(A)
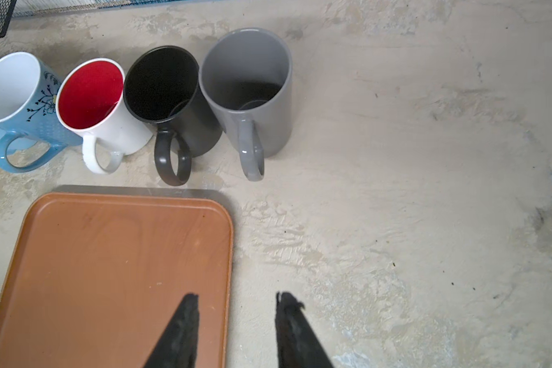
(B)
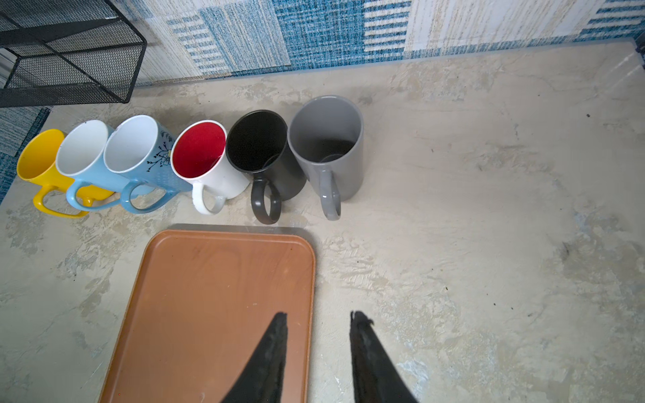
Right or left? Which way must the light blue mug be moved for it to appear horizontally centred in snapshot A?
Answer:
right
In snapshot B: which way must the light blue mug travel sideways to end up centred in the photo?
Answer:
right
